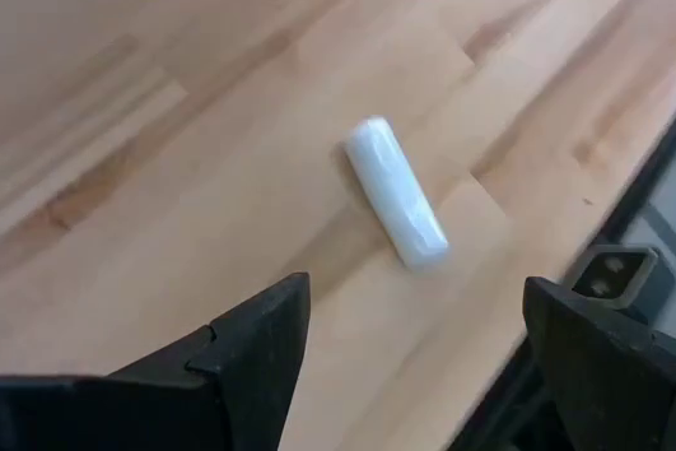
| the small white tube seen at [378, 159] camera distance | 21.3 cm |
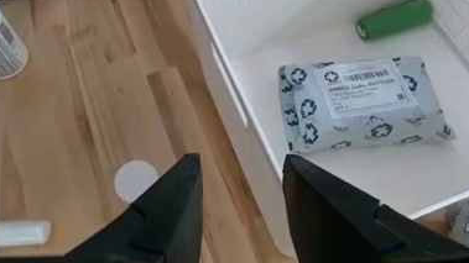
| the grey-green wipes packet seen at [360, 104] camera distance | 46.3 cm |
